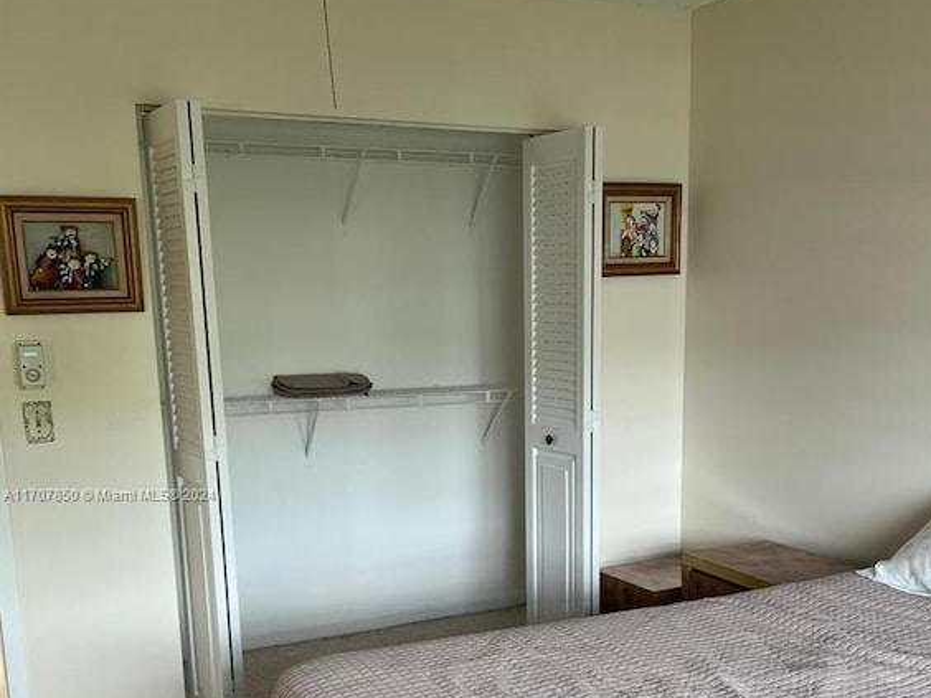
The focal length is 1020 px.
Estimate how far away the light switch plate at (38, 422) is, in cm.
318.8
